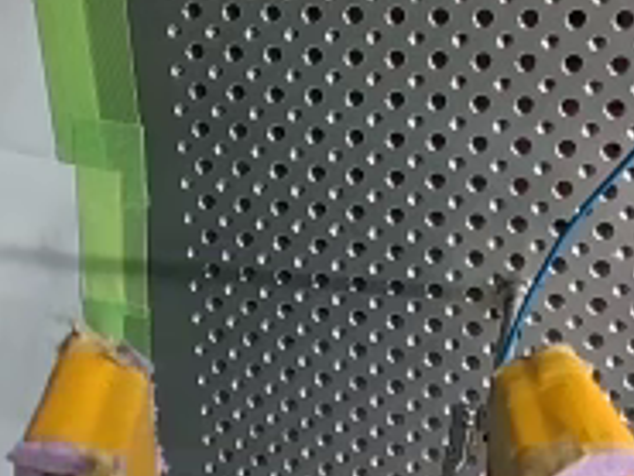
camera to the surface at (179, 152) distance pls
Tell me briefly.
Looks like 53 cm.
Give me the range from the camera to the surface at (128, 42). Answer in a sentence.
Its depth is about 51 cm.
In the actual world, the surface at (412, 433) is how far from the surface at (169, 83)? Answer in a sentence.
It's about 23 cm.
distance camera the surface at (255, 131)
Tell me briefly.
Somewhere near 52 cm.
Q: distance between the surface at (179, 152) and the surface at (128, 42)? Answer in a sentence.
It's about 6 cm.
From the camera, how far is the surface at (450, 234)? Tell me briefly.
Depth: 51 cm.
